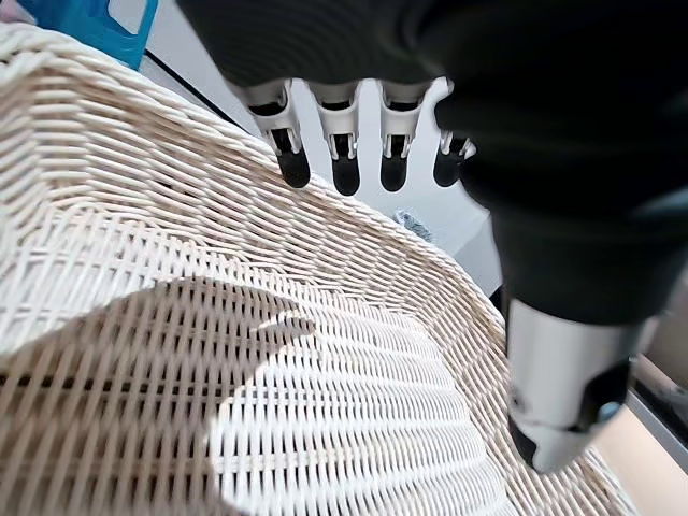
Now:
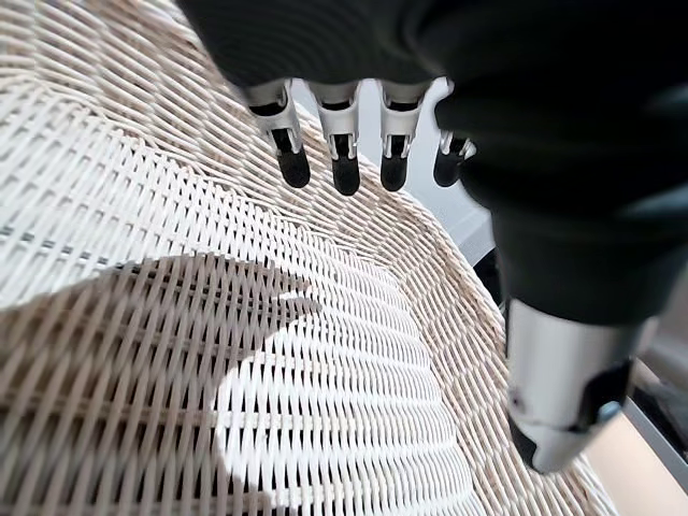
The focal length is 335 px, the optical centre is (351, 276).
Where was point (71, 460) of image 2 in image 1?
out of view
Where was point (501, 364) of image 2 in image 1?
hidden
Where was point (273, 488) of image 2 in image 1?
out of view
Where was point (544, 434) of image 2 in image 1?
on the gripper
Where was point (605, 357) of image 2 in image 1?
on the gripper
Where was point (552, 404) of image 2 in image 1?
on the gripper
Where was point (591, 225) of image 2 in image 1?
on the gripper
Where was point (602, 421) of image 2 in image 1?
on the gripper
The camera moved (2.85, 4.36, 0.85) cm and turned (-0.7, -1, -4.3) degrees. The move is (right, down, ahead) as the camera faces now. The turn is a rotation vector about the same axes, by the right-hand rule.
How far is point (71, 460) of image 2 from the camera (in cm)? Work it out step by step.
Match in image 1: out of view, so can't triangulate
Depth by eye ~ 8.8 cm
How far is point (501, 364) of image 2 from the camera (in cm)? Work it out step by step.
Match in image 1: hidden, so can't triangulate
Depth by eye ~ 23.2 cm
